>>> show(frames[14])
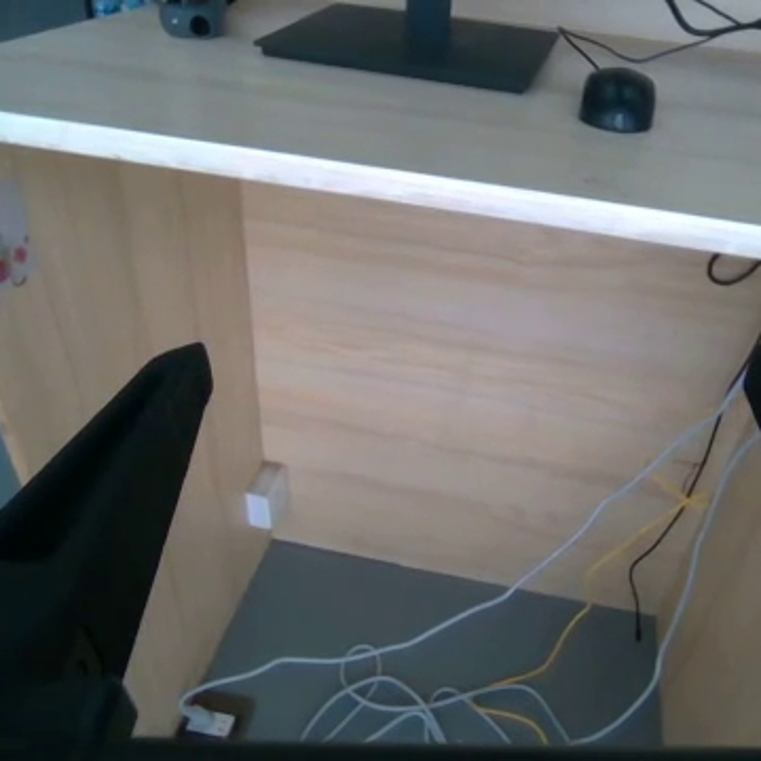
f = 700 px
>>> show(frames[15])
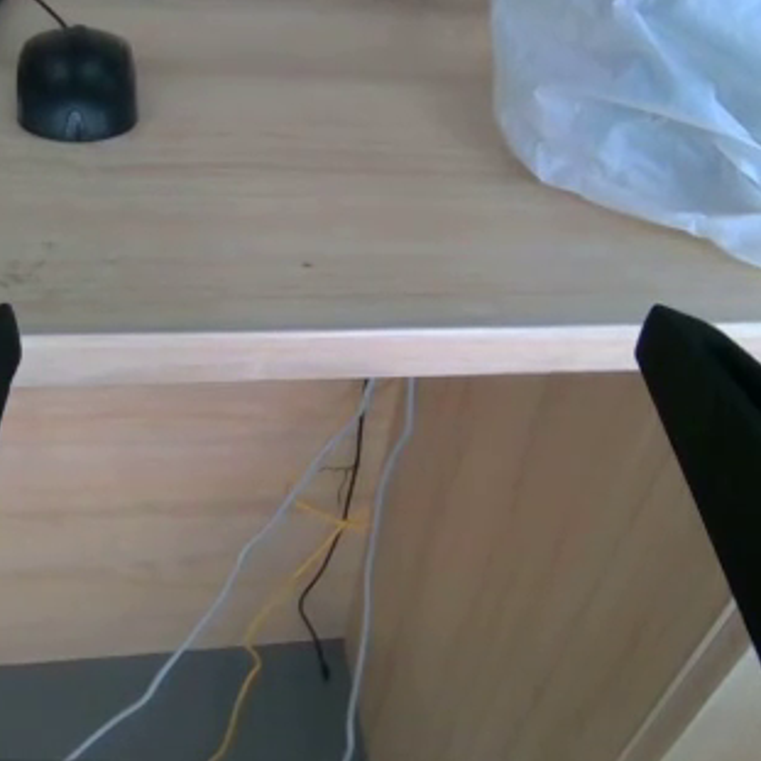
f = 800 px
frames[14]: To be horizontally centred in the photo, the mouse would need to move left.
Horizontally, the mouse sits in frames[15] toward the left.
